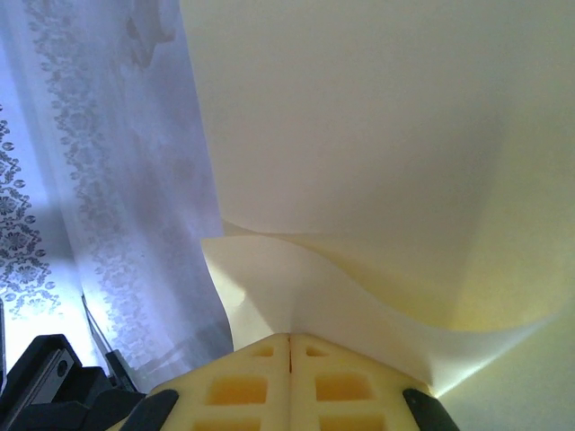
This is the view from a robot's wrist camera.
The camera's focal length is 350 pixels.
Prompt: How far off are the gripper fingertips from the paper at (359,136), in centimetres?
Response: 6.0

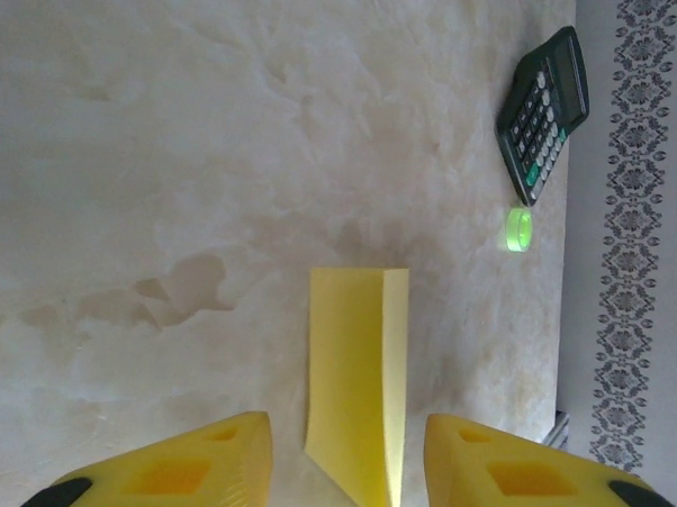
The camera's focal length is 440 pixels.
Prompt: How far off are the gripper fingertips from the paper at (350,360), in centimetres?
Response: 12.7

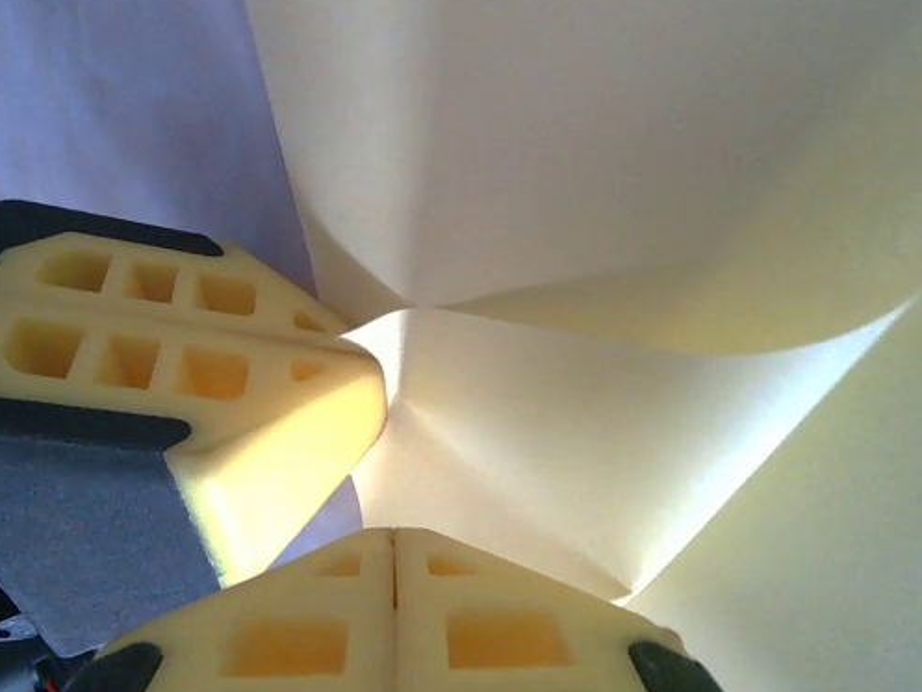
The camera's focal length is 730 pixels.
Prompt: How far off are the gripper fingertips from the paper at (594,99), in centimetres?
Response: 6.3

